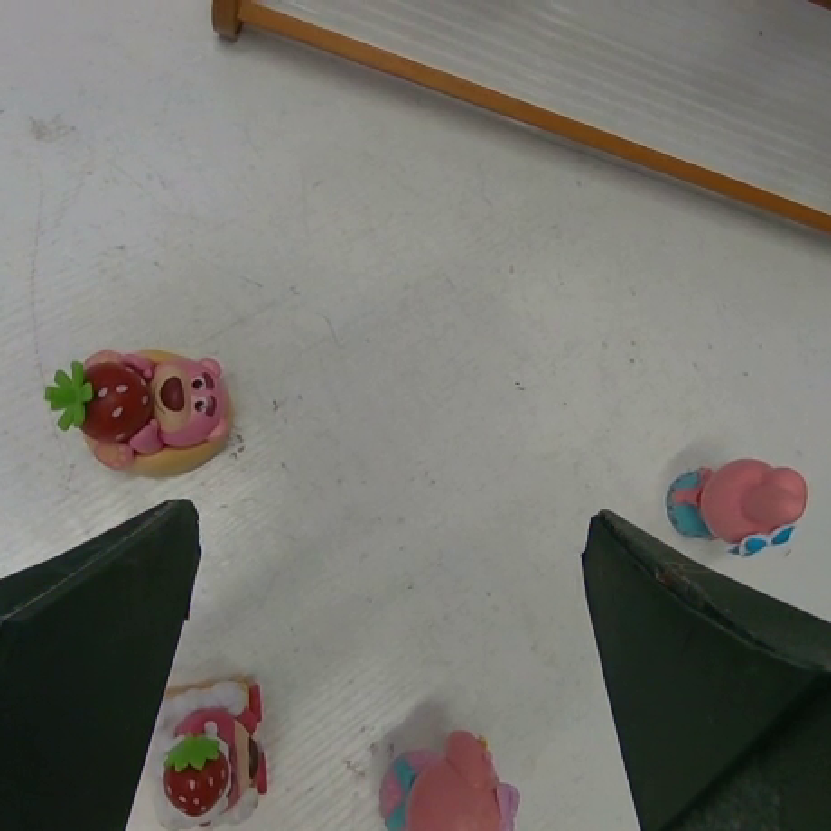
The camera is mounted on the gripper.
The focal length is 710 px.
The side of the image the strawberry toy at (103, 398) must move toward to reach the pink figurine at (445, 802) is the right.
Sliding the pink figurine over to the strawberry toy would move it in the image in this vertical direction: up.
